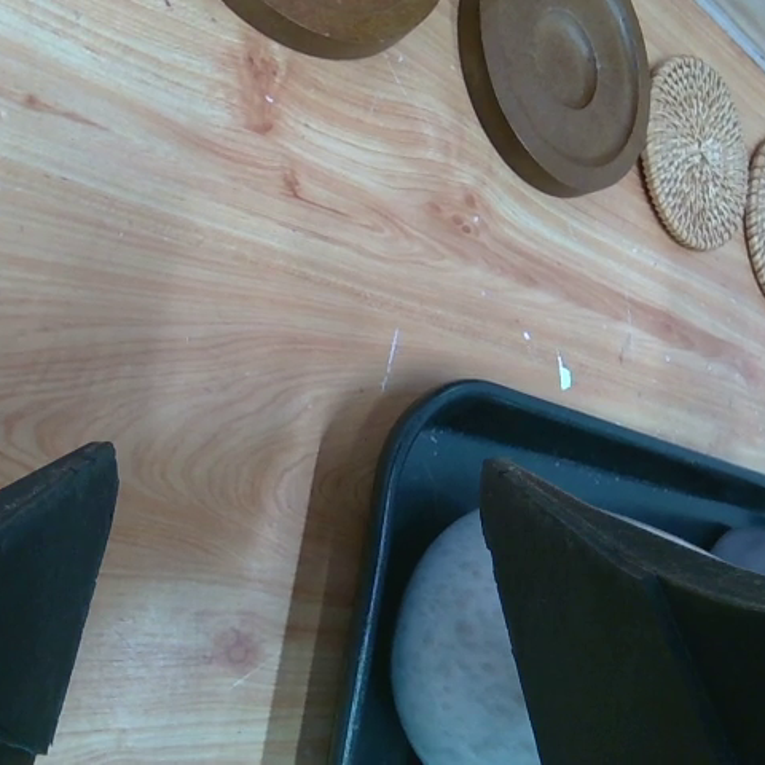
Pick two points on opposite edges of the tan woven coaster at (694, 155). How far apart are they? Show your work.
Actual size: about 9.6 cm
Edge pixels: (694, 58), (694, 247)
Size in the image = 247 - 58 = 189 px
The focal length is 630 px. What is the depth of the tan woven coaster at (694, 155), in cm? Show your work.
Distance from the camera = focal length * actual size / size in the image = 630 * 9.6 / 189 = 32.0 cm
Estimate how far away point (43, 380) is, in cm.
15.5
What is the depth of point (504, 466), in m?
0.135
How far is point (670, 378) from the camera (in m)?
0.302
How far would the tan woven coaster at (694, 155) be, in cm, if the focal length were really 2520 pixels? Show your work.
Distance from the camera = focal length * actual size / size in the image = 2520 * 9.6 / 189 = 128.0 cm
